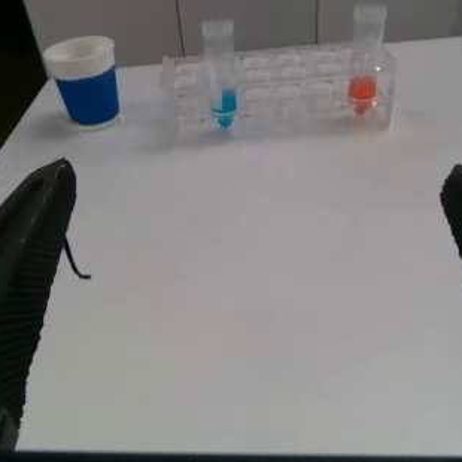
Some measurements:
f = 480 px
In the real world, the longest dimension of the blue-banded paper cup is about 4in.
